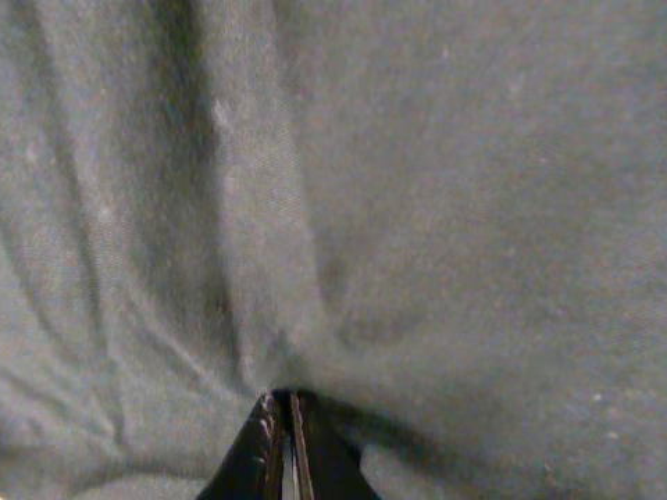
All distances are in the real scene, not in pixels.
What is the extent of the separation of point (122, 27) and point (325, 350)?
2.70 inches

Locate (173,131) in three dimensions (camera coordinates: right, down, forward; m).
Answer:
(-0.029, -0.022, 0.080)

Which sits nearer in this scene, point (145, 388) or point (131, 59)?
point (131, 59)

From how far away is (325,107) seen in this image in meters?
0.07

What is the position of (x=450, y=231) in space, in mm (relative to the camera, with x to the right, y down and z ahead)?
(19, -3, 75)

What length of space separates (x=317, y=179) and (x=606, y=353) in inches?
2.15

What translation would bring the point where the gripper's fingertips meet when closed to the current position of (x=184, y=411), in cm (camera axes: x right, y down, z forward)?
(-2.8, 0.4, 1.1)

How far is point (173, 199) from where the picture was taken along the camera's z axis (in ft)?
0.28

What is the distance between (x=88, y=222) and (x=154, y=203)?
0.02 m

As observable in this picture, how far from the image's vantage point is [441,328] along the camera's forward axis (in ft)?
0.26

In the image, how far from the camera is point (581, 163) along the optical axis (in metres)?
0.07

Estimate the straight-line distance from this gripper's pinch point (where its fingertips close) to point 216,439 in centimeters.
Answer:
2.5

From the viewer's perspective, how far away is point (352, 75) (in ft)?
0.23

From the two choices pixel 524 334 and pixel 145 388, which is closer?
pixel 524 334

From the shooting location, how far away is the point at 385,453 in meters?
0.09

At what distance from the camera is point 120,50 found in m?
0.07

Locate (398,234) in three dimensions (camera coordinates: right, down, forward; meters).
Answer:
(0.011, -0.003, 0.077)

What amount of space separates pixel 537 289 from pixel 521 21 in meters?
0.04

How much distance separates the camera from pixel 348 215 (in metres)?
0.08

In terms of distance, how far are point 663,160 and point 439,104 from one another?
3.1cm

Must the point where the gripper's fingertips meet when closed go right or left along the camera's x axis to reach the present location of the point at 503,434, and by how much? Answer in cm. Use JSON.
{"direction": "right", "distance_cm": 3.9}

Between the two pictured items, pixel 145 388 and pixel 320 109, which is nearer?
pixel 320 109

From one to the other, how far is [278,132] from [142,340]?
0.192 ft

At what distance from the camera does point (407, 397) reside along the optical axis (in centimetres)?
8.6
